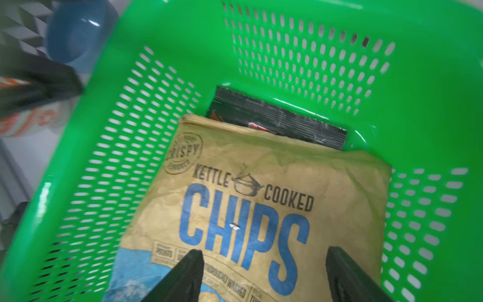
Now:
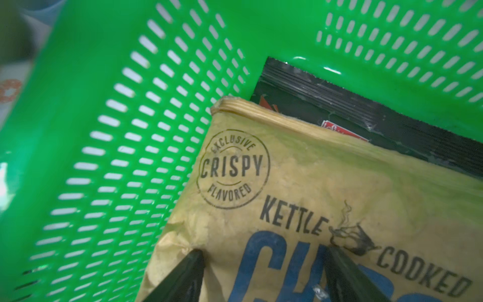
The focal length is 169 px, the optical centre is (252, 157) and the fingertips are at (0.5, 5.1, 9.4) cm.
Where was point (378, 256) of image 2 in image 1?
[264, 192]
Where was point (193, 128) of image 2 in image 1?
[162, 132]
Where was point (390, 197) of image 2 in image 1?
[269, 157]
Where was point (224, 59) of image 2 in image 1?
[179, 89]
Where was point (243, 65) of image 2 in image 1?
[194, 91]
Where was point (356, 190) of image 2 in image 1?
[250, 156]
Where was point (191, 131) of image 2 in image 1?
[161, 134]
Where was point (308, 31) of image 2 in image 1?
[233, 68]
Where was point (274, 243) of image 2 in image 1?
[201, 190]
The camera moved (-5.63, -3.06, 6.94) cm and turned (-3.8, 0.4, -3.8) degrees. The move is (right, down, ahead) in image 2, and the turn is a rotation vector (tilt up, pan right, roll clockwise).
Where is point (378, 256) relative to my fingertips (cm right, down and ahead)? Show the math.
Same point in image 1: (264, 192)
Lens distortion: small
Without the rotation = (264, 192) rotated by (3.8, -0.4, 3.8) degrees = (261, 181)
Shift in x = 261 - 378 = -117 px
Pixels from centre = 261 - 252 = 9 px
Depth = (focal length * move right - pixels from centre * move ahead) / shift = (169 * (-5.63) - 9 * 6.94) / (-117) = (-951.47 - 62.46) / (-117) = -1013.93 / (-117) = 8.7 cm
Right of the camera ~ 6.5 cm
Down from the camera ~ 4.7 cm
Offset = (right, down, depth) - fingertips = (6.5, 4.7, 8.7) - (0.5, 5.1, 9.4) = (6.0, -0.4, -0.7) cm
Would the fingertips close on that exact spot? no
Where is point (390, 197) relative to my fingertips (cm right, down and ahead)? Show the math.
Same point in image 1: (269, 157)
Lens distortion: small
Without the rotation = (269, 157) rotated by (3.8, -0.4, 3.8) degrees = (268, 147)
Shift in x = 268 - 390 = -122 px
Pixels from centre = 268 - 252 = 16 px
Depth = (focal length * move right - pixels from centre * move ahead) / shift = (169 * (-5.63) - 16 * 6.94) / (-122) = (-951.47 - 111.04) / (-122) = -1062.51 / (-122) = 8.7 cm
Right of the camera ~ 7.0 cm
Down from the camera ~ 1.9 cm
Offset = (right, down, depth) - fingertips = (7.0, 1.9, 8.7) - (0.5, 5.1, 9.4) = (6.5, -3.2, -0.7) cm
Would the fingertips close on that exact spot? no
